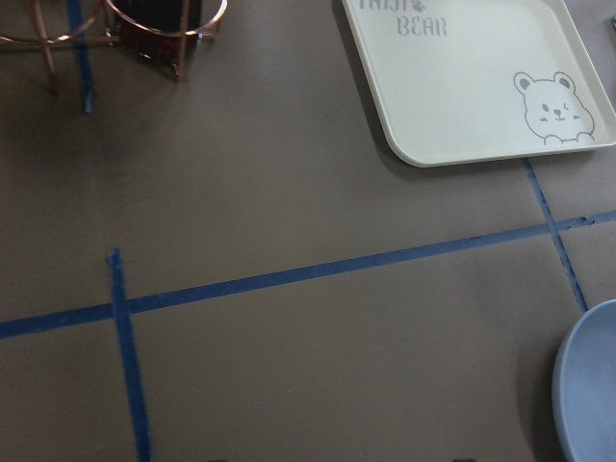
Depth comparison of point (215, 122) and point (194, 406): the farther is point (215, 122).
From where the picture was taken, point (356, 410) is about 0.33 m away.
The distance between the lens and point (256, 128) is 0.37 m.
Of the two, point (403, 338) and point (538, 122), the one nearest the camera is point (403, 338).
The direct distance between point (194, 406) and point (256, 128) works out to 0.22 m.
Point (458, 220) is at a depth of 0.41 m.
